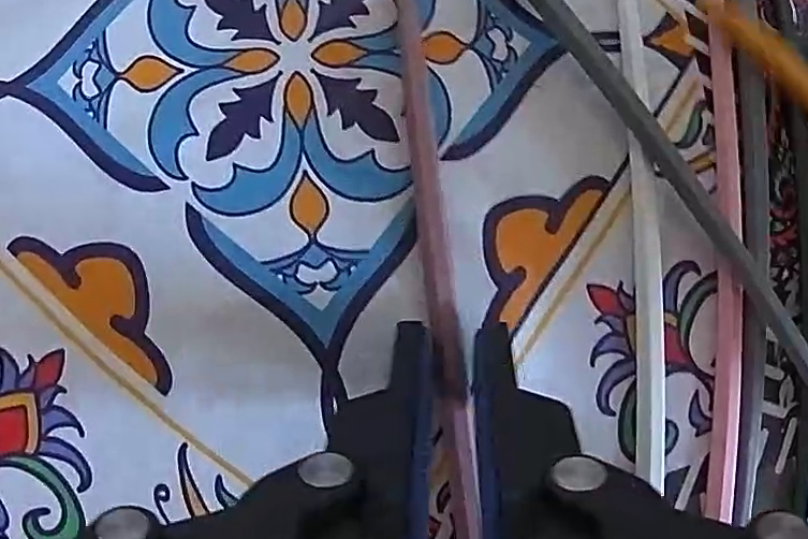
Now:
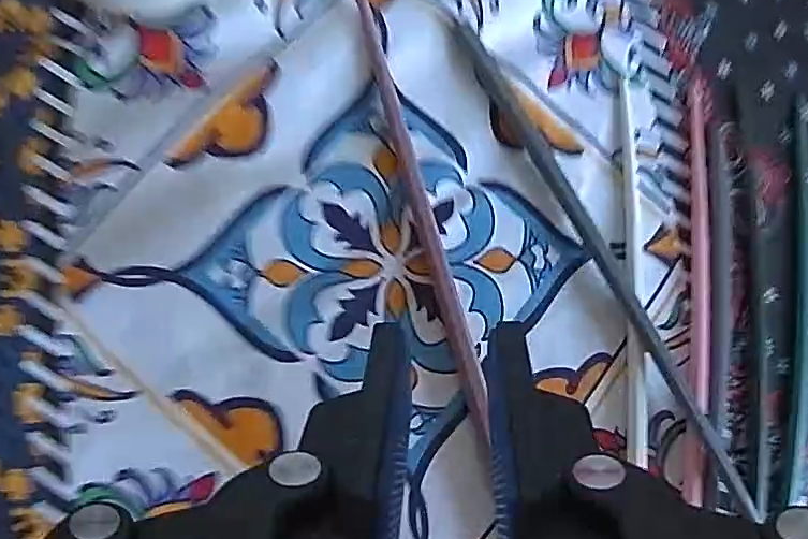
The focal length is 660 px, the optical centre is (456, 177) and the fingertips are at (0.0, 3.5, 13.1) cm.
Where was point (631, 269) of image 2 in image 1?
[629, 65]
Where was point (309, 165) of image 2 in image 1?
out of view
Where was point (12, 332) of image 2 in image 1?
out of view
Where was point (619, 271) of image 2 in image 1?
[613, 68]
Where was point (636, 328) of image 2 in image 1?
[642, 141]
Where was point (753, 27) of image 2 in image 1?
out of view
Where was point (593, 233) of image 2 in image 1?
[574, 25]
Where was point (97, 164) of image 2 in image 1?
out of view
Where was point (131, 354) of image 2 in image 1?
out of view
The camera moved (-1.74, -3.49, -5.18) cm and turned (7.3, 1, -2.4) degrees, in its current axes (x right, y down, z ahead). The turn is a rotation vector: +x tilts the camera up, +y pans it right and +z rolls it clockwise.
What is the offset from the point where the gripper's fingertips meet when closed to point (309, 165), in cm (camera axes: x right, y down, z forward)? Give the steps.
Match in image 1: out of view, so can't triangulate
Estimated depth ≈ 18.8 cm
Right of the camera = (x − centre x) × depth / focal length = (309 − 456) × 18.8 / 660 = -4.2 cm
Down from the camera = (y − centre y) × depth / focal length = (165 − 177) × 18.8 / 660 = -0.3 cm
From the fingertips = (right, down, depth) − fingertips = (-4.2, -0.3, 18.8) − (0.0, 3.5, 13.1) = (-4.2, -3.8, 5.7) cm
Would closing now pinch that exact spot? no
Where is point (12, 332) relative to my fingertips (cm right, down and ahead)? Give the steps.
Match in image 1: out of view, so can't triangulate
Estimated depth ≈ 15.0 cm
Right of the camera ≈ -12.4 cm
Down from the camera ≈ 4.3 cm
From the fingertips = (right, down, depth) − fingertips = (-12.4, 4.3, 15.0) − (0.0, 3.5, 13.1) = (-12.4, 0.8, 1.9) cm
Would closing now pinch that exact spot? no
